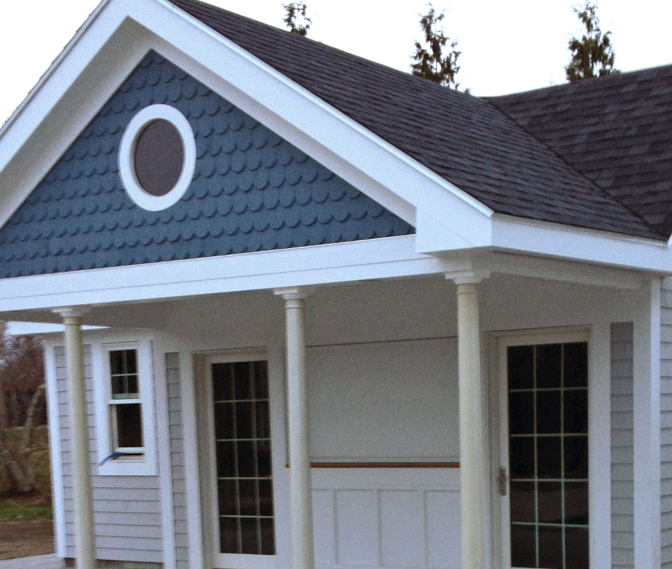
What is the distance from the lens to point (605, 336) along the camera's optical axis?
800 cm

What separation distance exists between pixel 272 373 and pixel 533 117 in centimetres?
333

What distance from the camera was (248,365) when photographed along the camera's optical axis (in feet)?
32.7

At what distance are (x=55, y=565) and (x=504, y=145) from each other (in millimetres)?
7178

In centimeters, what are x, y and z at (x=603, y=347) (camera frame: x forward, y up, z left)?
(801, -46, -196)

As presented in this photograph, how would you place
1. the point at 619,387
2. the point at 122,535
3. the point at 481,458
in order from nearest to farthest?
the point at 481,458
the point at 619,387
the point at 122,535

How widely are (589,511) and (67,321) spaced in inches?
163

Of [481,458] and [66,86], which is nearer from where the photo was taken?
[481,458]

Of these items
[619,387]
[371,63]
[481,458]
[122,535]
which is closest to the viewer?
[481,458]

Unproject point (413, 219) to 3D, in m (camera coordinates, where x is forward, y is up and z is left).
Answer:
(6.50, 0.38, -0.46)

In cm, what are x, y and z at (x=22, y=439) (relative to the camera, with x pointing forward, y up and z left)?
(2122, -297, 599)

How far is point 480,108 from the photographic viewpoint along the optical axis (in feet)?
32.9

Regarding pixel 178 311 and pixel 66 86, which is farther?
pixel 178 311

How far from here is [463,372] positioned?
251 inches

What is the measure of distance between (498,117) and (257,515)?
4.23 meters

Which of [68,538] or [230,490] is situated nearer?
[230,490]

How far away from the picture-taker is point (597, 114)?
959 cm

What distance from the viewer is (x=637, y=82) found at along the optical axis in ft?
32.3

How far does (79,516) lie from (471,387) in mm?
3429

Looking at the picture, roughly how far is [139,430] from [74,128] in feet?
13.8

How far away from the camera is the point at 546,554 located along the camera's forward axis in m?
8.36

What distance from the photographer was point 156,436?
11.1 m

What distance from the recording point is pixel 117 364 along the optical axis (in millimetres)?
11639
